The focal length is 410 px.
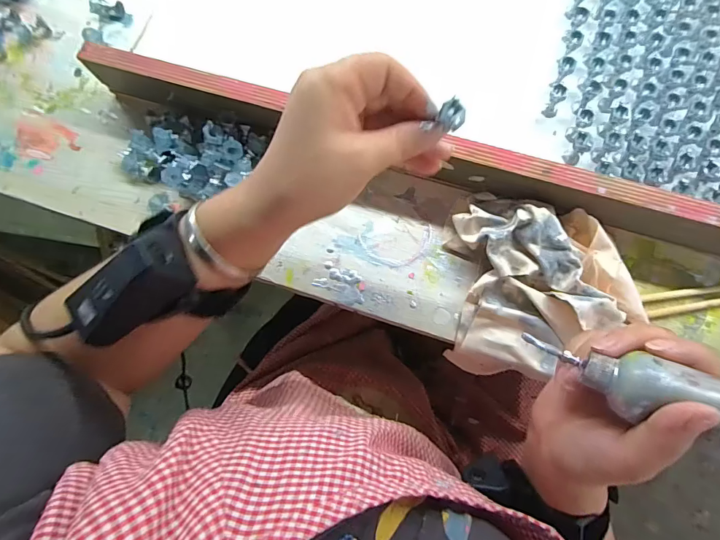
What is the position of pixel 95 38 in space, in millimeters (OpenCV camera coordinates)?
(-251, -222, 416)

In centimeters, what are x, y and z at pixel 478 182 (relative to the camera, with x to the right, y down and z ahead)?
(9.7, -7.0, 32.8)

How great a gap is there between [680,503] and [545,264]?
1109 millimetres

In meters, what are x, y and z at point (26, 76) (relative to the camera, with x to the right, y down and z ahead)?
(-0.312, -0.183, 0.415)

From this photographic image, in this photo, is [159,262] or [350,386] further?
[350,386]

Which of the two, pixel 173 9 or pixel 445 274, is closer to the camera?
pixel 445 274

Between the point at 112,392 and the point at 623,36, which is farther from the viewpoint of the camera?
the point at 623,36

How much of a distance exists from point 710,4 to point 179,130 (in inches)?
19.05

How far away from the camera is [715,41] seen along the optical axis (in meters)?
0.338

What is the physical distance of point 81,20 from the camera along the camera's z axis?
1.406 ft

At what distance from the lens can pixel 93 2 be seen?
1.376 ft

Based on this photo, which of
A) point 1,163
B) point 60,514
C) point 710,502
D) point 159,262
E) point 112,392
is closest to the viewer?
point 60,514

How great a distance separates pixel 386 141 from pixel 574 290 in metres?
0.179

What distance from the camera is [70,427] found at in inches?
9.39

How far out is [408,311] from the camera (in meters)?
0.327

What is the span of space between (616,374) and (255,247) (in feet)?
0.699

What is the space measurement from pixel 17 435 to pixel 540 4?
1.702 ft

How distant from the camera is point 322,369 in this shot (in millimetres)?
406

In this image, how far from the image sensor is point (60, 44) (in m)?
0.422

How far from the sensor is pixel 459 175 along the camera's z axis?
327mm

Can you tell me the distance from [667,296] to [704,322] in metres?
0.032

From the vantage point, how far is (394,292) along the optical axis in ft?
1.088

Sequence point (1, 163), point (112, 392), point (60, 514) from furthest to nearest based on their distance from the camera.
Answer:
point (1, 163)
point (112, 392)
point (60, 514)
